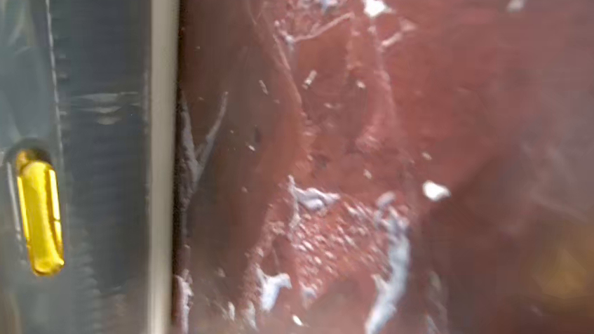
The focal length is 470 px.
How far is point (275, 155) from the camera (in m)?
0.15
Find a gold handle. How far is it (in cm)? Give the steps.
Position in the image: (39, 200)
Endpoints: (34, 155), (46, 275)
Span in the image = sqrt((46 - 34)^2 + (275 - 155)^2) = 121 px
True span: about 4.9 cm
Distance from the camera = focal length * true span / span in the image = 470 * 4.9 / 121 = 19.0 cm
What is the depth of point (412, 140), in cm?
10.2
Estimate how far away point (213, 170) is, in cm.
19.2
